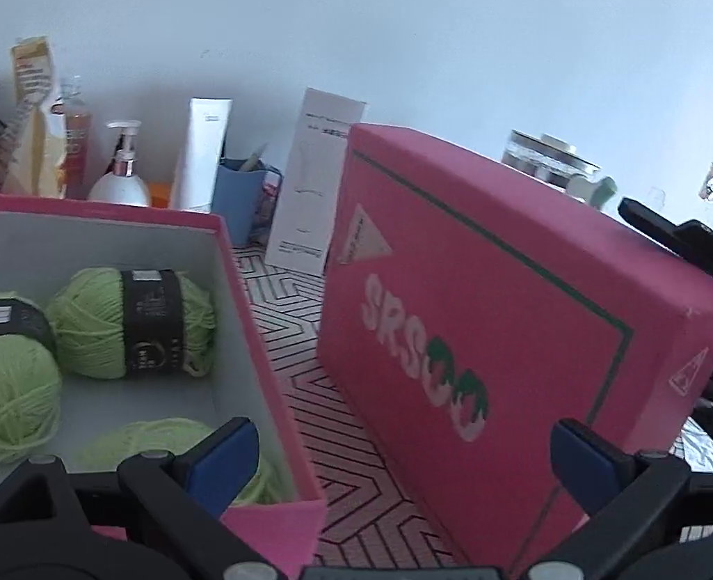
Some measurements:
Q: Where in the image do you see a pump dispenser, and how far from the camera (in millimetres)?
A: 121,173, 515 mm
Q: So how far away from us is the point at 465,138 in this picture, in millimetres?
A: about 737 mm
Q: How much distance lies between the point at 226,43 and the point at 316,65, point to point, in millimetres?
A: about 122 mm
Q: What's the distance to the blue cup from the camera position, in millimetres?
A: about 608 mm
